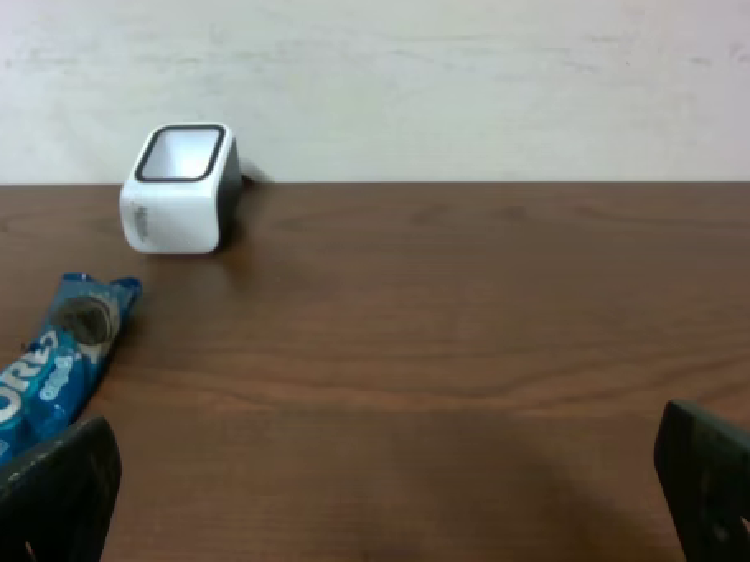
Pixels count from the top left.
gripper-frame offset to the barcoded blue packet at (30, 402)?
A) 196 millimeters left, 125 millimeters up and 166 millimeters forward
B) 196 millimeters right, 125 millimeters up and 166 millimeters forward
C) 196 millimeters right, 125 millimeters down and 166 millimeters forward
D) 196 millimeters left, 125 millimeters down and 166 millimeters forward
D
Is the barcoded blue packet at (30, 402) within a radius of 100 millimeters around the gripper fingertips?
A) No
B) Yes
A
